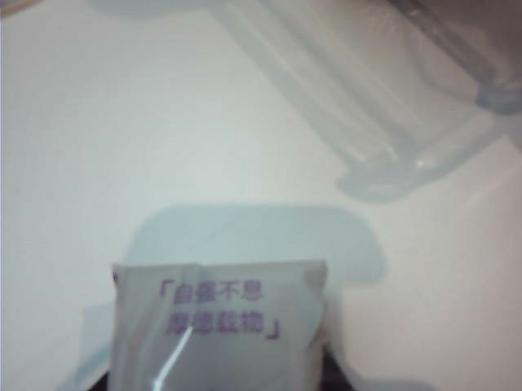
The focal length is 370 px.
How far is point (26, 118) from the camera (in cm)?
14.0
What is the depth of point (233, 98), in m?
0.15
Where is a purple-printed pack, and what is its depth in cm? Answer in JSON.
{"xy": [217, 314], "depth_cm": 8.3}
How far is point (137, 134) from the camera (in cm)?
14.0
